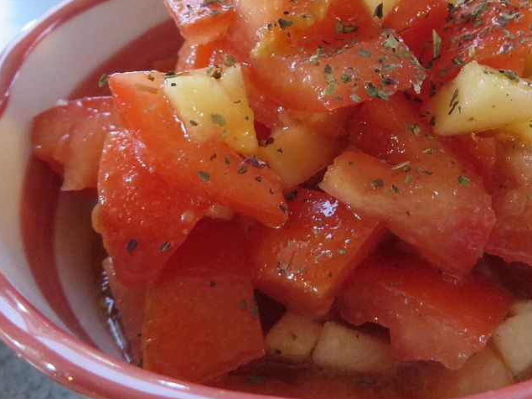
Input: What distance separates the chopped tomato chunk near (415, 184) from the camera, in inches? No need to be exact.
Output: 6in
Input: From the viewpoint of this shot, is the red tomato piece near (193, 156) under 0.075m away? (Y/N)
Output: N
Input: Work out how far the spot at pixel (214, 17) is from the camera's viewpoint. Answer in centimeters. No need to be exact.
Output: 18cm
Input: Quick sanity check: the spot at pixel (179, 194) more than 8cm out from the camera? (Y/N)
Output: Y
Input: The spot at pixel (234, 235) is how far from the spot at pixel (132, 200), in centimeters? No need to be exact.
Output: 2cm
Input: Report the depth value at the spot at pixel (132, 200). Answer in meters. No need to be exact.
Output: 0.17m
